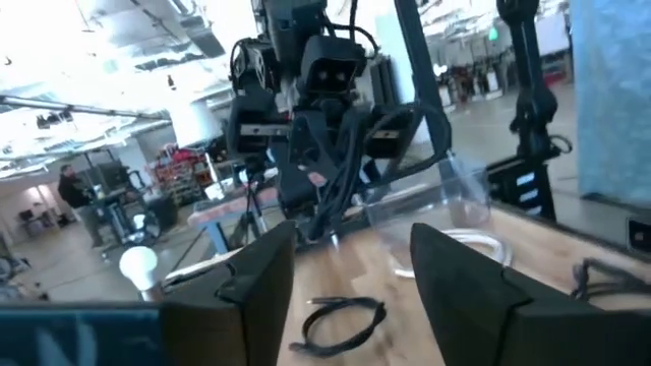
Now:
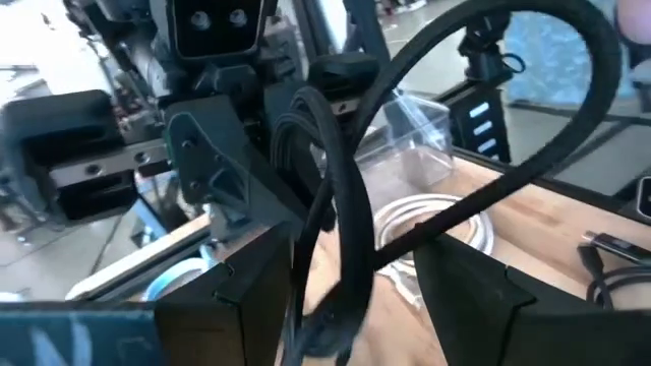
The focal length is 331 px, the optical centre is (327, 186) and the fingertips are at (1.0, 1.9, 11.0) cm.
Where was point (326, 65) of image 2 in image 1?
[382, 107]
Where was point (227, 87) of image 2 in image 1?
[326, 108]
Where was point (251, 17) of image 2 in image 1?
[347, 77]
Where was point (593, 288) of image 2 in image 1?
[576, 292]
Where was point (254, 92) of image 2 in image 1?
[339, 113]
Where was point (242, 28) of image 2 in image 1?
[341, 82]
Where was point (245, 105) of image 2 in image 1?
[332, 119]
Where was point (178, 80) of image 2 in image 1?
[303, 100]
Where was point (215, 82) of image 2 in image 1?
[321, 105]
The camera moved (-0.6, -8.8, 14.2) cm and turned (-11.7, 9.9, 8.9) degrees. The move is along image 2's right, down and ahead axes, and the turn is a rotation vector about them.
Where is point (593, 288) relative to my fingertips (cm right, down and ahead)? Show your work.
Same point in image 1: (576, 292)
Lens distortion: small
Without the rotation = (576, 292) rotated by (11.7, -9.9, -8.9) degrees = (497, 184)
Shift in y = 184 - 288 = -104 px
Pixels from centre = 184 - 186 = -2 px
Depth = (focal length * move down - pixels from centre * move ahead) / shift = (331 * (-8.8) - (-2) * 14.2) / (-104) = (-2912.8 - (-28.4)) / (-104) = -2884.4 / (-104) = 27.7 cm
Right of the camera: about 22.6 cm
Down from the camera: about 8.7 cm
From the fingertips = (right, down, depth) - fingertips = (22.6, 8.7, 27.7) - (1.0, 1.9, 11.0) = (21.6, 6.8, 16.7) cm
Between the fingers? no
